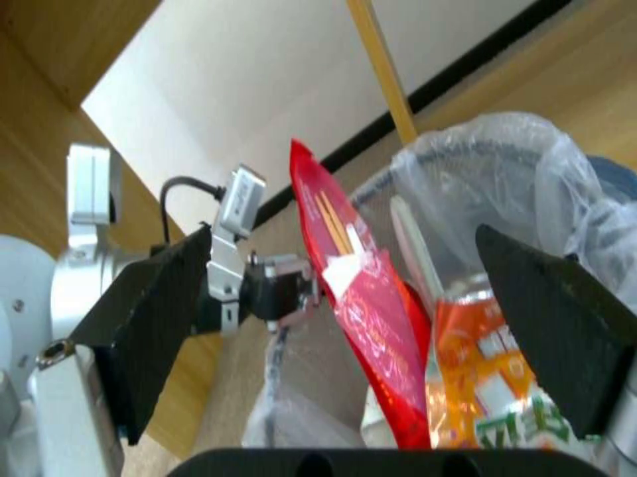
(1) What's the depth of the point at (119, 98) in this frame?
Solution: 1.031 m
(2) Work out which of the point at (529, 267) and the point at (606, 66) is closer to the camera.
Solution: The point at (529, 267)
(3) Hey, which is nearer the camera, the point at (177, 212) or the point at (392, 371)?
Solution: The point at (392, 371)
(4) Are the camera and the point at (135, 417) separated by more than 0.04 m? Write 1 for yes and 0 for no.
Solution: 1
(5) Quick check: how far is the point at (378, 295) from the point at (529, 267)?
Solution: 0.128 m
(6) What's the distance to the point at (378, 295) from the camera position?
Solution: 0.216 m
